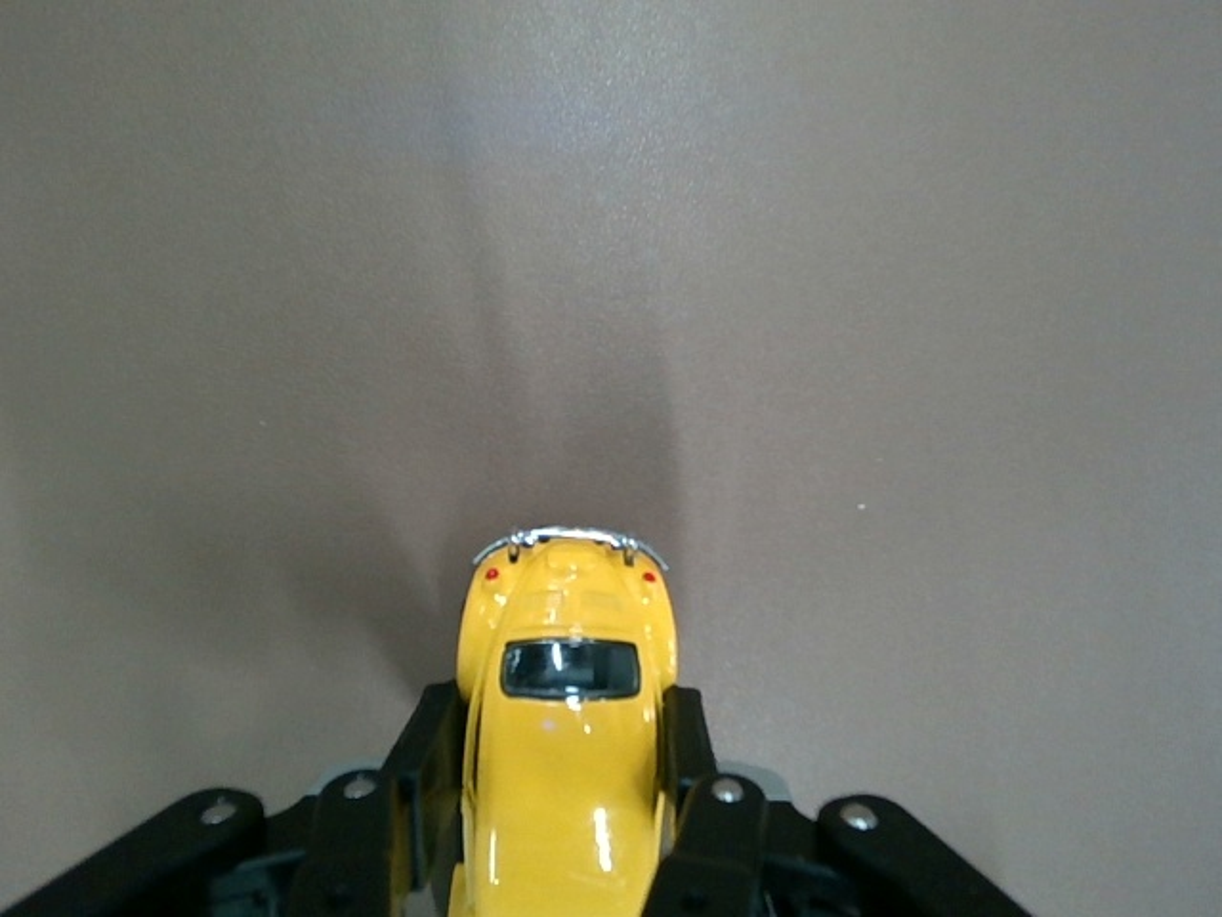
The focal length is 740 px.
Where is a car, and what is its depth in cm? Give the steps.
Pixel: (566, 635)
Edge pixels: (466, 719), (661, 726)
Span in pixels = √((661 − 466)² + (726 − 719)²) = 195 px
Actual span ≈ 3.6 cm
Depth = focal length × actual span / span in pixels = 740 × 3.6 / 195 = 13.7 cm
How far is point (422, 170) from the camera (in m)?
0.155
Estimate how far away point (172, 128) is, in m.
0.148
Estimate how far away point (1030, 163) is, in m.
0.170
